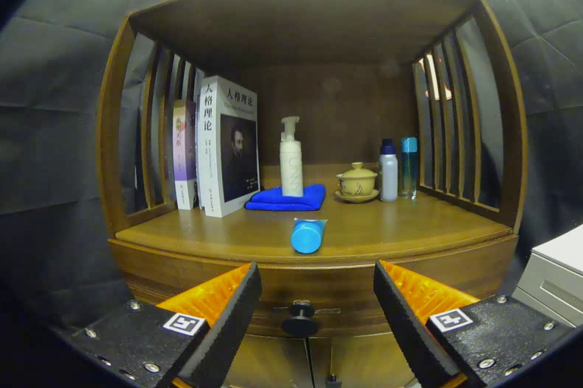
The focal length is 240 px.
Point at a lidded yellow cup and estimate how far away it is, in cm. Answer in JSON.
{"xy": [357, 182], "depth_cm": 44.7}
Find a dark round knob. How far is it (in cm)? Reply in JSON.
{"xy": [301, 317], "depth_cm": 19.2}
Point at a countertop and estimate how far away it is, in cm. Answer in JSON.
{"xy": [395, 228], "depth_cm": 30.1}
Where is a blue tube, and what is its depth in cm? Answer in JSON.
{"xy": [307, 234], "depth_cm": 23.4}
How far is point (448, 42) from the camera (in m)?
0.339
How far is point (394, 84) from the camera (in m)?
0.562
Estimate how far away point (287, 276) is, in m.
0.220
